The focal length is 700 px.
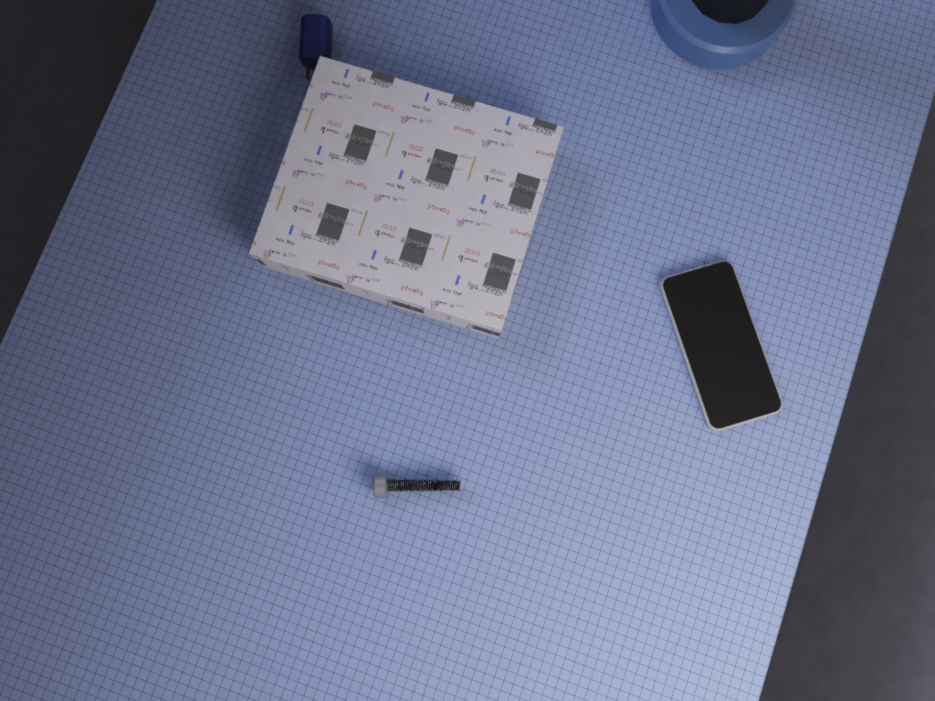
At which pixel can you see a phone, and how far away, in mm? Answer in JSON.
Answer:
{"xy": [719, 345], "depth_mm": 625}

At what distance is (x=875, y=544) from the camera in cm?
98.9

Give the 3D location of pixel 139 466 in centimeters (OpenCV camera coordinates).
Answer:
(-29.2, 10.3, 61.9)

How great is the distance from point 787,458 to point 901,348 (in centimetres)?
63.0

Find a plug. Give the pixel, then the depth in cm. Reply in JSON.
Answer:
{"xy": [314, 40], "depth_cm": 64.4}

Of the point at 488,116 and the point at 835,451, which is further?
the point at 835,451

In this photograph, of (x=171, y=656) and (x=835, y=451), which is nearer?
(x=171, y=656)

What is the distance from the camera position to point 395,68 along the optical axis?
0.67 metres

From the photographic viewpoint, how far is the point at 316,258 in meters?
0.59

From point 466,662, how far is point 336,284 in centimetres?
34.6

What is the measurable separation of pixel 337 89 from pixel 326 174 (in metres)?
0.08

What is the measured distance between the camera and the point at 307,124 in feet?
2.00

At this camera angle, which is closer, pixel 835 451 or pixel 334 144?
pixel 334 144

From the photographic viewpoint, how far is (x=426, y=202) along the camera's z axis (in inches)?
23.62

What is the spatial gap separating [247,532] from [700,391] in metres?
0.42

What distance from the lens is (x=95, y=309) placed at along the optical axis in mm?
637

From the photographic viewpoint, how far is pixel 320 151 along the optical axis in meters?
0.61

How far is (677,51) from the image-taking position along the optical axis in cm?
66.1

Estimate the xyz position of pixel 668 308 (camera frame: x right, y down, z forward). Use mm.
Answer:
(182, -38, 630)
